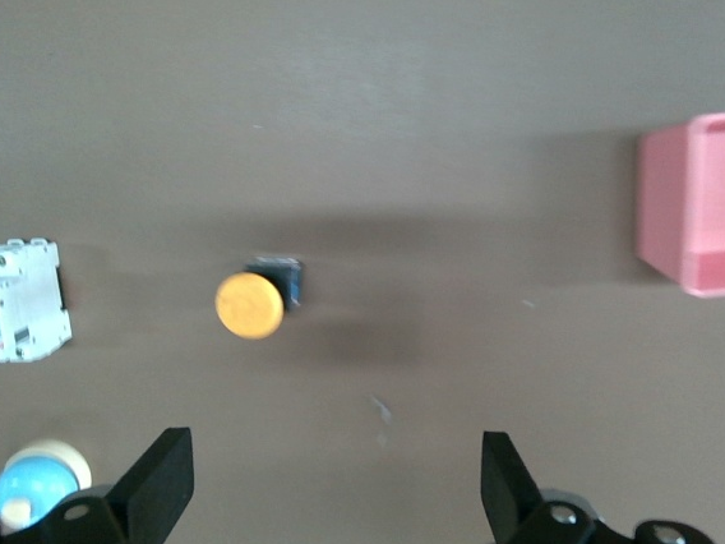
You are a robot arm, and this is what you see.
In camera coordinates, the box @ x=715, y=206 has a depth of 36 cm.
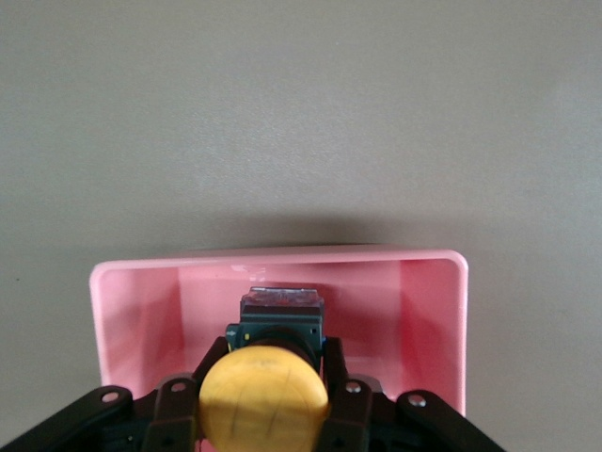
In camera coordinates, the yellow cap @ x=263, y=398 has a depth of 10 cm.
